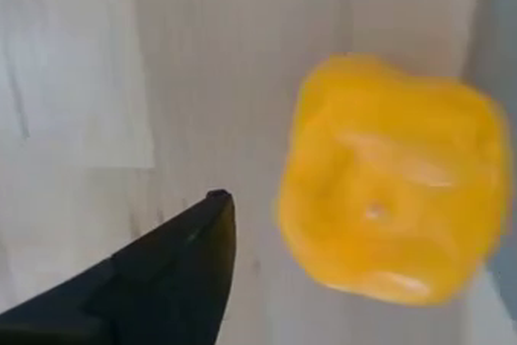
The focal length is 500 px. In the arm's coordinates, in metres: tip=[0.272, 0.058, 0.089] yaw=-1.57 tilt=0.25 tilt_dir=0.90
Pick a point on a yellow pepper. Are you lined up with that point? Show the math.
Yellow pepper: at (395, 191)
Where the gripper would land: (384, 179)
Error right in the image ~ 0.003 m
Error up in the image ~ -0.003 m
Image right, in the arm's axes = (cos(yaw), sin(yaw)) = (cos(-1.57), sin(-1.57)) = (0.001, -1.000)
Image up, in the arm's axes = (-sin(yaw), cos(yaw)) = (1.000, 0.001)
Move = error right * image right + error up * image up = 0.003 * (0.001, -1.000) + (-0.003) * (1.000, 0.001) = (-0.003, -0.003) m
Target = tip + move = (0.272, 0.058) + (-0.003, -0.003) = (0.269, 0.055) m
Distance to move = sqrt((-0.003)**2 + (-0.003)**2) = 0.004 m
Lined up (within 0.02 m)? 0.004 < 0.02, so yes
